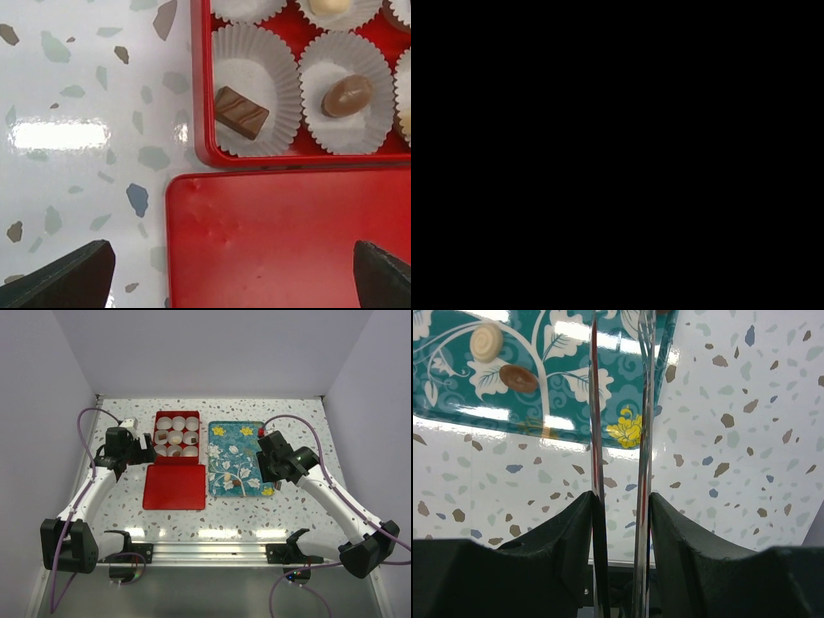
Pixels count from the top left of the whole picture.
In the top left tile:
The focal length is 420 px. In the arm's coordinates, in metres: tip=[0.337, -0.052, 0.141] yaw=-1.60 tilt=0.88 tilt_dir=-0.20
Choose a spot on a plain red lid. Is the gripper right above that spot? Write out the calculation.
Plain red lid: pixel (333, 283)
Going straight down, the gripper lands at: (198, 221)
Error right in the picture: about 0.095 m
Error up in the picture: about -0.045 m
Picture right, in the arm's axes = (cos(yaw), sin(yaw)) = (cos(-1.60), sin(-1.60)) = (-0.029, -1.000)
Picture up, in the arm's axes = (-sin(yaw), cos(yaw)) = (1.000, -0.029)
Move = error right * picture right + error up * picture up = 0.095 * (-0.029, -1.000) + (-0.045) * (1.000, -0.029) = (-0.048, -0.094) m
New position = tip + move = (0.337, -0.052) + (-0.048, -0.094) = (0.289, -0.146) m
Distance to move = sqrt((-0.048)^2 + (-0.094)^2) = 0.106 m
Lined up (within 0.02 m)? 0.106 >= 0.02, so no
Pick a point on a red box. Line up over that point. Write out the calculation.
Red box: pixel (196, 48)
Going straight down, the gripper lands at: (198, 221)
Error right in the picture: about -0.005 m
Error up in the picture: about 0.102 m
Picture right, in the arm's axes = (cos(yaw), sin(yaw)) = (cos(-1.60), sin(-1.60)) = (-0.029, -1.000)
Picture up, in the arm's axes = (-sin(yaw), cos(yaw)) = (1.000, -0.029)
Move = error right * picture right + error up * picture up = -0.005 * (-0.029, -1.000) + 0.102 * (1.000, -0.029) = (0.102, 0.002) m
New position = tip + move = (0.337, -0.052) + (0.102, 0.002) = (0.439, -0.050) m
Distance to move = sqrt(0.102^2 + 0.002^2) = 0.102 m
Lined up before moving (within 0.02 m)? 0.102 >= 0.02, so no
